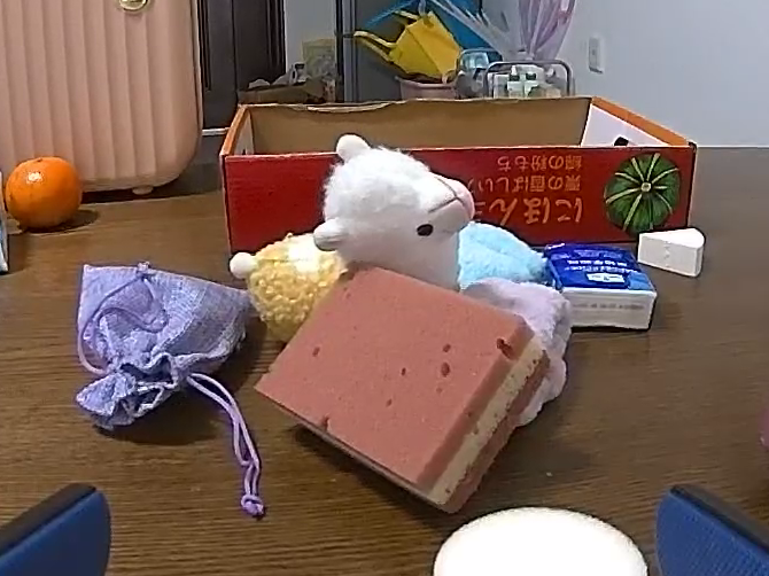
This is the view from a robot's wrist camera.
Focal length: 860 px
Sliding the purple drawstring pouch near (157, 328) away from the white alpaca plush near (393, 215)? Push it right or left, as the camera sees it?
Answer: Left
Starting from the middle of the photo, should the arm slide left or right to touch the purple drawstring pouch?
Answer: Left
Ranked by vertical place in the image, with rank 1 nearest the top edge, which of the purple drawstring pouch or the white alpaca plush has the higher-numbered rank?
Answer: The purple drawstring pouch
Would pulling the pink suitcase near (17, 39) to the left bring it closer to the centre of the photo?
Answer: No
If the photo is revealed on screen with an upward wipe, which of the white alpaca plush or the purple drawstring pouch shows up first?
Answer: The purple drawstring pouch
